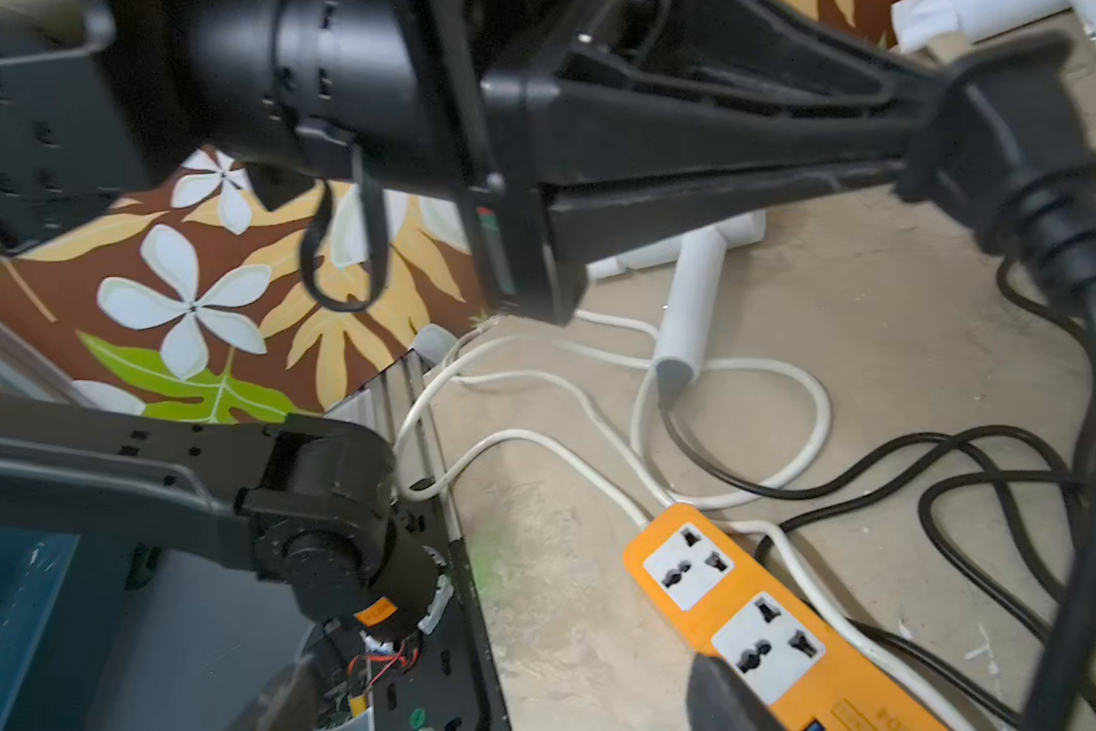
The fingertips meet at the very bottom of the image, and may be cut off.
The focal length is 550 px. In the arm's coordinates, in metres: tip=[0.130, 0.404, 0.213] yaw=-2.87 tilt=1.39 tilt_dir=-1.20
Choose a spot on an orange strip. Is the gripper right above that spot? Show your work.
Orange strip: at (841, 707)
Spot straight below the gripper: below the image
Gap right in the image ≈ 0.059 m
Gap up in the image ≈ 0.050 m
Image right, in the arm's axes = (cos(yaw), sin(yaw)) = (cos(-2.87), sin(-2.87)) = (-0.963, -0.268)
Image up, in the arm's axes = (-sin(yaw), cos(yaw)) = (0.268, -0.963)
Move = gap right × image right + gap up × image up = 0.059 × (-0.963, -0.268) + 0.050 × (0.268, -0.963) = (-0.043, -0.064) m
Target = tip + move = (0.130, 0.404) + (-0.043, -0.064) = (0.087, 0.340) m
Length of the move = √((-0.043)² + (-0.064)²) = 0.077 m
Lined up (within 0.02 m)? 0.077 ≥ 0.02, so no
